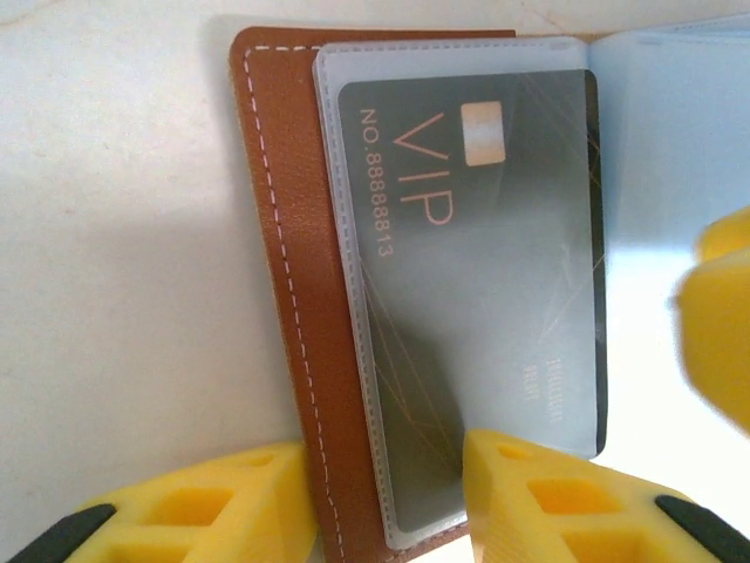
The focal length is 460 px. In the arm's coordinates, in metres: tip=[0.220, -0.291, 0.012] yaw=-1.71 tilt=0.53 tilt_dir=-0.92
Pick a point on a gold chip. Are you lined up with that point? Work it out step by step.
Gold chip: at (483, 131)
Where the gripper would land: (383, 452)
Offset right in the picture ≈ 0.016 m
Offset up in the picture ≈ 0.062 m
Picture right, in the arm's axes = (cos(yaw), sin(yaw)) = (cos(-1.71), sin(-1.71)) = (-0.139, -0.990)
Picture up, in the arm's axes = (-sin(yaw), cos(yaw)) = (0.990, -0.139)
Move = offset right · picture right + offset up · picture up = 0.016 · (-0.139, -0.990) + 0.062 · (0.990, -0.139) = (0.059, -0.024) m
Target = tip + move = (0.220, -0.291) + (0.059, -0.024) = (0.279, -0.315) m
Length of the move = √(0.059² + (-0.024)²) = 0.064 m
Lined up (within 0.02 m)? 0.064 ≥ 0.02, so no
